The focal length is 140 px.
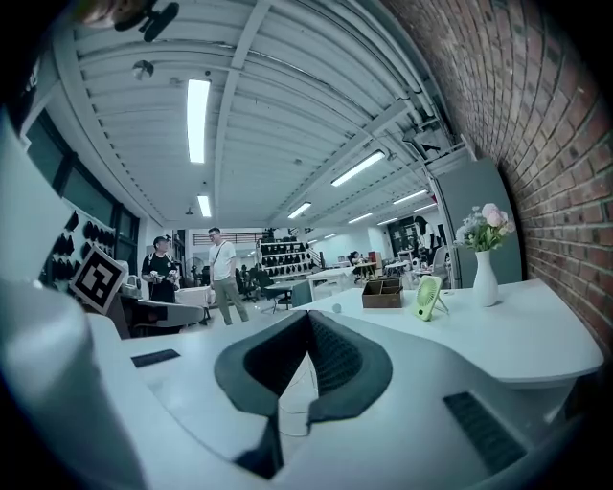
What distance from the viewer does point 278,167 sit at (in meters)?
2.693

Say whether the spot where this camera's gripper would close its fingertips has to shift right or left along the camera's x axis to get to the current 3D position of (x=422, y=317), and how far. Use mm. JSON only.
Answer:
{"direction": "right", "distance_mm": 432}

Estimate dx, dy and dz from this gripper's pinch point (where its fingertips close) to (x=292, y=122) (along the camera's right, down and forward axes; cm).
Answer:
(-21.3, -171.6, 161.6)

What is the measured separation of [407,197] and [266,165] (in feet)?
14.478

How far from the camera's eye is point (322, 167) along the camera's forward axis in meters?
2.831

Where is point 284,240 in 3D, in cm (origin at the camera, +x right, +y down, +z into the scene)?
(-90.7, 0.7, 561.8)

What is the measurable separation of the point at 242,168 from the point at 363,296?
9.657ft

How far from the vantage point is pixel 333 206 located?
4908 millimetres

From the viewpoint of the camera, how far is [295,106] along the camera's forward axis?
1.460 m

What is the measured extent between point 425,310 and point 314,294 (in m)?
2.039

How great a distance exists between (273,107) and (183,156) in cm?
169.8

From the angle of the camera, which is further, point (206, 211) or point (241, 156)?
point (206, 211)

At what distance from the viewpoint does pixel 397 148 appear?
2380 mm

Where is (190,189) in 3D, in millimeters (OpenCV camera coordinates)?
(-2751, -1179, 2745)

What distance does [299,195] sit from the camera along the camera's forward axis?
12.200ft

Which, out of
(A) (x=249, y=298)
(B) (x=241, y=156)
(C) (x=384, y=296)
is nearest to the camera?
(C) (x=384, y=296)

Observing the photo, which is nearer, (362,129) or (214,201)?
(362,129)

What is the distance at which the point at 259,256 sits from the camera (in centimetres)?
502.5

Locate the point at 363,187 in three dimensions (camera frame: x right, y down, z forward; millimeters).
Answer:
(1639, -1587, 4024)

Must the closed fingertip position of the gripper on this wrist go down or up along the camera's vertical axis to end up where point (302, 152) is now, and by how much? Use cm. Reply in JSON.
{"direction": "up", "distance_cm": 164.3}

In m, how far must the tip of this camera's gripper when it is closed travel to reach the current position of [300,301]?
2.570

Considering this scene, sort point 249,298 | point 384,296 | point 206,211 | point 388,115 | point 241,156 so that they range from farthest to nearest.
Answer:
point 249,298 > point 206,211 > point 241,156 > point 388,115 > point 384,296

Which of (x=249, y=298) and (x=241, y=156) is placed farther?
(x=249, y=298)

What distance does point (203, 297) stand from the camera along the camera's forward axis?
94.07 inches

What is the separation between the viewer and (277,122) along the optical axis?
65.48 inches

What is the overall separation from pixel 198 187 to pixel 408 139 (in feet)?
13.946

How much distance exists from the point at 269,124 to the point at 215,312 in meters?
4.316
